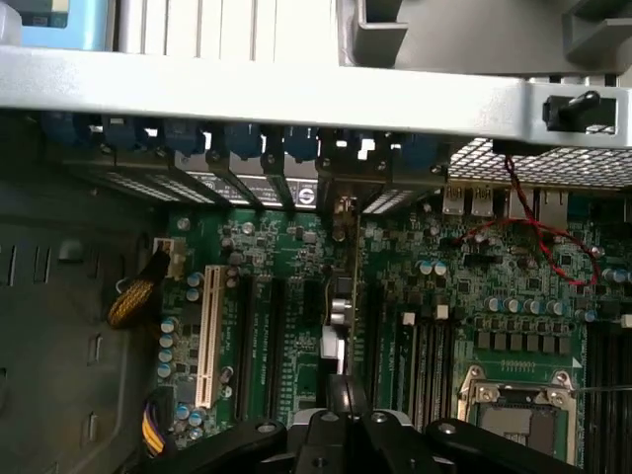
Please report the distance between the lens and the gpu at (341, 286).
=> 18.7 centimeters
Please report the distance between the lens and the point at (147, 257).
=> 24.1 centimeters
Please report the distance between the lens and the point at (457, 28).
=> 27.2 centimeters
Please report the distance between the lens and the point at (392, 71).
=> 10.2 centimeters
